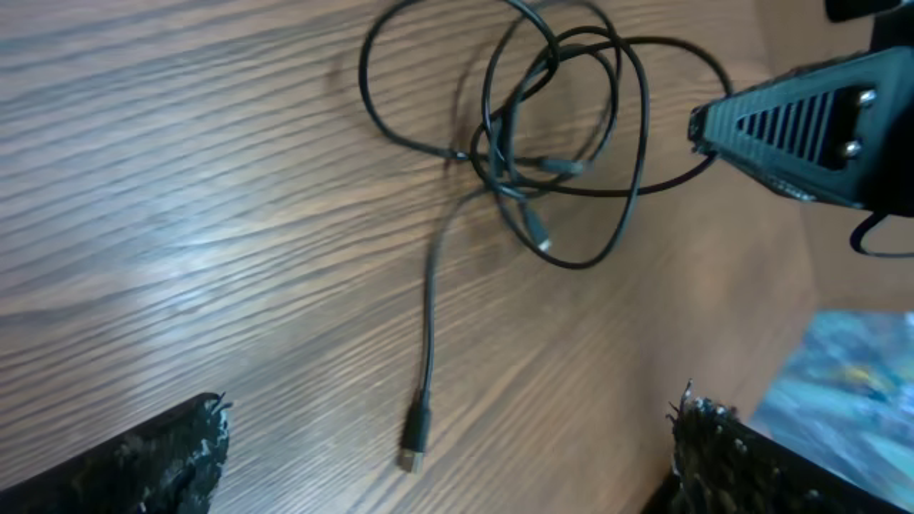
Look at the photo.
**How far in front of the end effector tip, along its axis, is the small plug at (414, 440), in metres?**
roughly 0.142 metres

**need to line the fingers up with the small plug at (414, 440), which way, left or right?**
left

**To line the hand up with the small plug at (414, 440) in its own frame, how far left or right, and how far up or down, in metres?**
left by 0.027 metres and down by 0.161 metres

